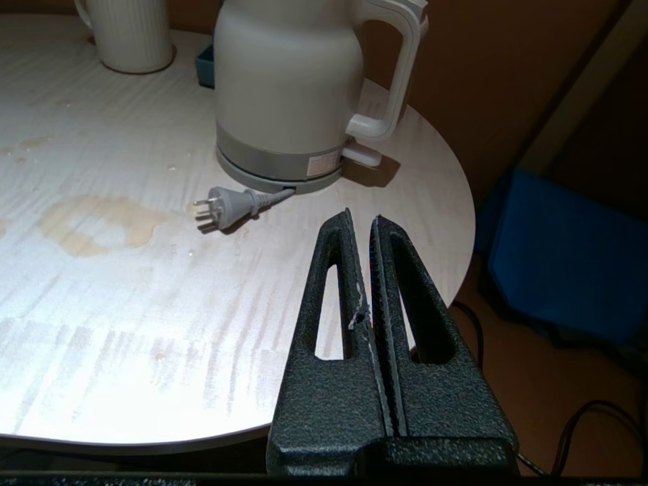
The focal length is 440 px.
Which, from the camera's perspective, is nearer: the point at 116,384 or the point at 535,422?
the point at 116,384

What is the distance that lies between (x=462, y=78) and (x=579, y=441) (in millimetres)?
590

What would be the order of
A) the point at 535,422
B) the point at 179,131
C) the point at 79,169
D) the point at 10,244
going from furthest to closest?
the point at 535,422 → the point at 179,131 → the point at 79,169 → the point at 10,244

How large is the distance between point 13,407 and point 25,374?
0.86 inches

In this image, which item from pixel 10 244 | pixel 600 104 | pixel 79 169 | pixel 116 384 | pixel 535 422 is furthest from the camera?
pixel 600 104

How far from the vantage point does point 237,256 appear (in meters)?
0.374

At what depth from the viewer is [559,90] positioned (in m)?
0.727

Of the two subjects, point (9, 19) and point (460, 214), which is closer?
point (460, 214)

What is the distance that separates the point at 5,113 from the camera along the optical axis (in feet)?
1.569

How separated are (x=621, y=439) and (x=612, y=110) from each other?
515mm

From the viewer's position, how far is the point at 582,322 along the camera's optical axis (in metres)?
0.696

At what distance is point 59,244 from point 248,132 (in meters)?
0.184

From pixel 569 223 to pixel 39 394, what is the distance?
74.9 cm

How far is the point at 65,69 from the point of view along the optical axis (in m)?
0.556

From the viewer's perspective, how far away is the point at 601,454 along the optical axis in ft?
1.942

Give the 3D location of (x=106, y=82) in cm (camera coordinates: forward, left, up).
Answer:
(54.9, 27.4, 20.1)

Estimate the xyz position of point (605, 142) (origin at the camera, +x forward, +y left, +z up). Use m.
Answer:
(0.746, -0.494, 0.176)

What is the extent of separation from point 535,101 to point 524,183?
152mm

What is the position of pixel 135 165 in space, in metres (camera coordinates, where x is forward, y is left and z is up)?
(0.442, 0.191, 0.078)

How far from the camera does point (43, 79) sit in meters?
0.535

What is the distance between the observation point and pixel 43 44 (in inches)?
23.51

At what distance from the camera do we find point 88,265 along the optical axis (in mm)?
349

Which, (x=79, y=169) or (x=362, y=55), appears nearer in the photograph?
(x=362, y=55)
